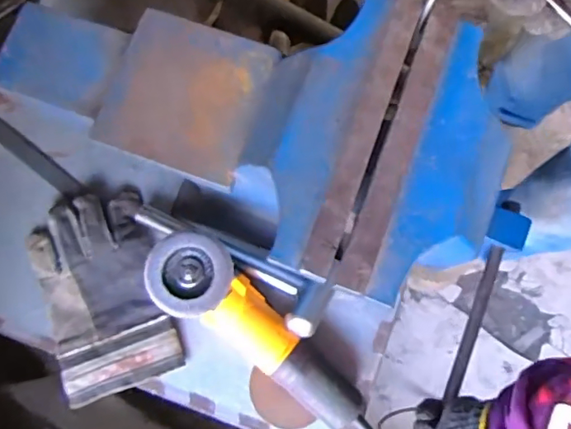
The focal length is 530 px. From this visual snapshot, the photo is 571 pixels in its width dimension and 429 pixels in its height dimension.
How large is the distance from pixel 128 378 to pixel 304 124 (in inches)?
15.21

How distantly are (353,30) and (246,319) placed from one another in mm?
325

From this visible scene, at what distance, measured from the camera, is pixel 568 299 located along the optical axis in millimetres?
1168

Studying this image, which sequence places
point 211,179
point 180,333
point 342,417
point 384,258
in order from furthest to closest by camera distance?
point 180,333 → point 342,417 → point 211,179 → point 384,258

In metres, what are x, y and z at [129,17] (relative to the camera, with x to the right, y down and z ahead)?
(-0.216, -0.272, 0.733)

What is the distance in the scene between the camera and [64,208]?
2.176 feet

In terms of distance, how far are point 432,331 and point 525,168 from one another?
1.425ft

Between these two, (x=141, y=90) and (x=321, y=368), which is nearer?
(x=141, y=90)

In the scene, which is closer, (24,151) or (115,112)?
(115,112)

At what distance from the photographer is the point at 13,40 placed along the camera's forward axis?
0.55m

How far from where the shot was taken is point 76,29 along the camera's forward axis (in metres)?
0.56

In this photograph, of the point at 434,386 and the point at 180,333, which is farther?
the point at 434,386

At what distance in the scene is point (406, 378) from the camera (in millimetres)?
1142

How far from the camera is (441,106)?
1.478 ft

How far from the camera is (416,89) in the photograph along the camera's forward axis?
432mm

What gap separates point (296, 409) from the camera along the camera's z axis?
2.097ft

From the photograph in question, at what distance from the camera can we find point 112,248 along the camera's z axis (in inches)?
25.19

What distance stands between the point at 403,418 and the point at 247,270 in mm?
618

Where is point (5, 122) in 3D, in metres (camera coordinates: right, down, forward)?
(-0.378, -0.124, 0.716)

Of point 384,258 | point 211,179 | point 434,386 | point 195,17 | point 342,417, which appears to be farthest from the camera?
point 434,386

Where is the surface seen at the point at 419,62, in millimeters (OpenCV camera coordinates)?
(110, -125, 436)

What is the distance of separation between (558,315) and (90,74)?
3.506 ft

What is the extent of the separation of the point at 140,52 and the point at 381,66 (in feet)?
0.77
